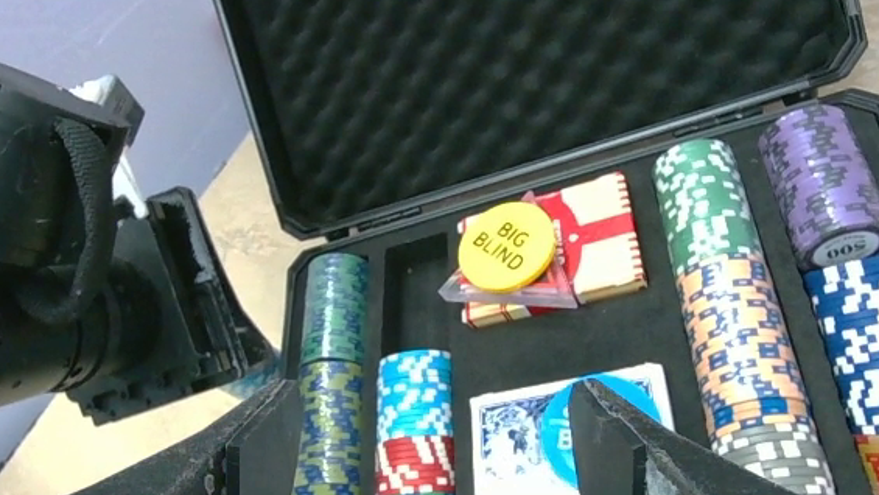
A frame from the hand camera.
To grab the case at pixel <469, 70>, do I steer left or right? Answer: right
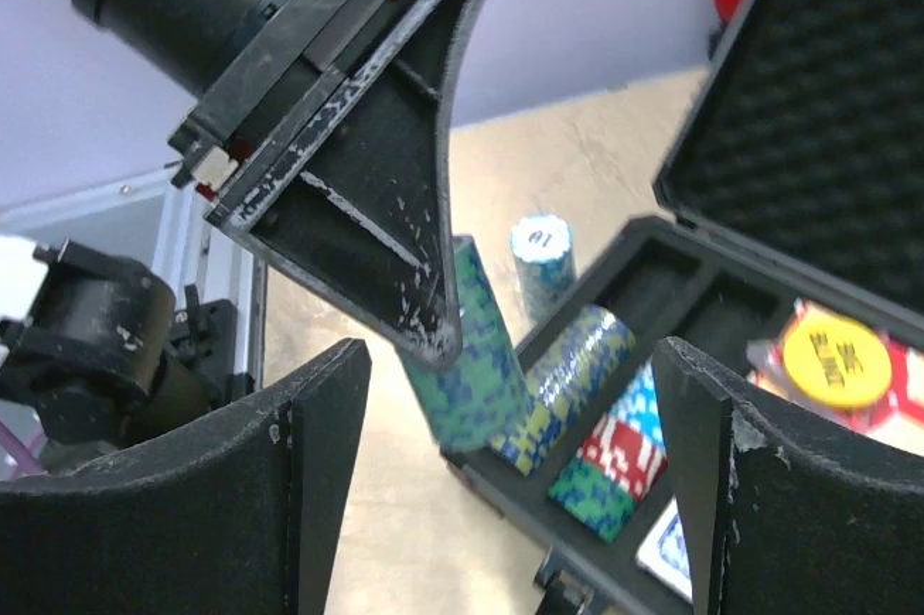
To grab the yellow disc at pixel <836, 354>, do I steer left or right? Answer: right
